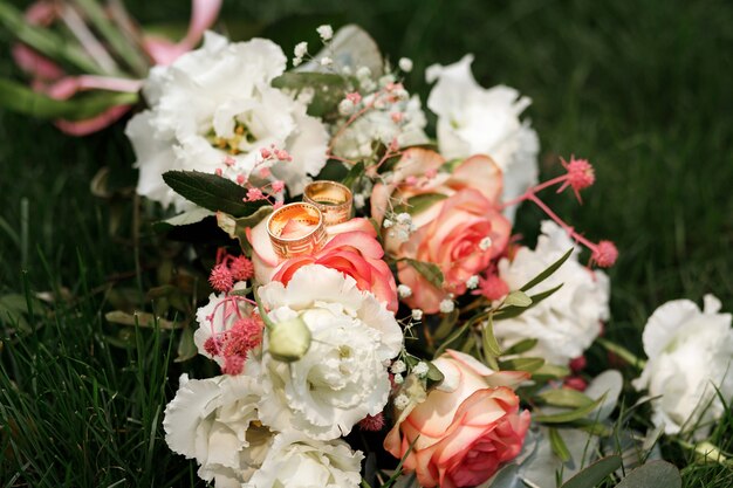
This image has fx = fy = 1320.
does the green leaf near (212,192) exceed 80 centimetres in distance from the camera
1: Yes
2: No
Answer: 2: No
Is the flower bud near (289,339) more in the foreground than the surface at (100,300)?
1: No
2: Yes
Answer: 2: Yes
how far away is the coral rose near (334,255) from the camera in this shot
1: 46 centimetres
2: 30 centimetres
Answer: 1: 46 centimetres
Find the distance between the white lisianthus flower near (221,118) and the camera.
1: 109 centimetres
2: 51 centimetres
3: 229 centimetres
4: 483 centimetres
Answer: 2: 51 centimetres
